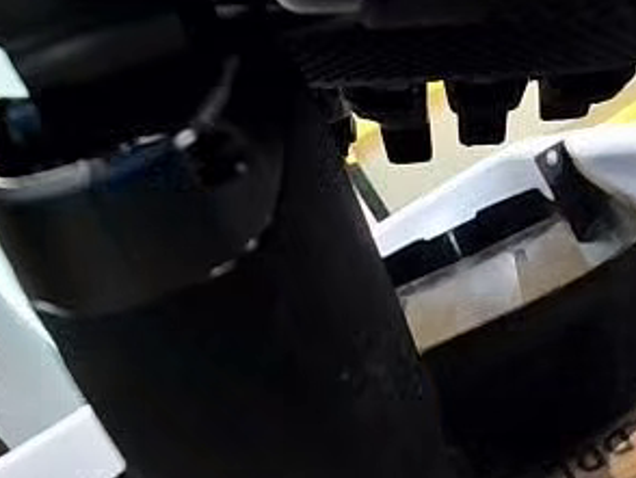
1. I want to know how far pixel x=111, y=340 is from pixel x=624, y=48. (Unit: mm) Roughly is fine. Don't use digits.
sixty-two millimetres
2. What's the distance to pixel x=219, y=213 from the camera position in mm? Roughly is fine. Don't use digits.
fifty-nine millimetres
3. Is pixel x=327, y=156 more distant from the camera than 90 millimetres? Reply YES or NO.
NO
